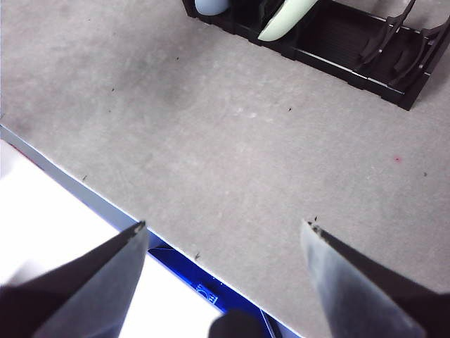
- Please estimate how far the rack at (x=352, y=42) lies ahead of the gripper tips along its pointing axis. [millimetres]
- To be level with the rack at (x=352, y=42), the gripper must still advance 401 mm.
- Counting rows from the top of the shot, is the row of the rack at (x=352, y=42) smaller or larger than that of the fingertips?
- The row number is smaller for the rack at (x=352, y=42).
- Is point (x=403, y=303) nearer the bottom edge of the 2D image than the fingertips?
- Yes.
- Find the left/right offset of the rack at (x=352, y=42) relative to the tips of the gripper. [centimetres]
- Relative to the jaws, the side-to-side position of the rack at (x=352, y=42) is 18.5 cm right.
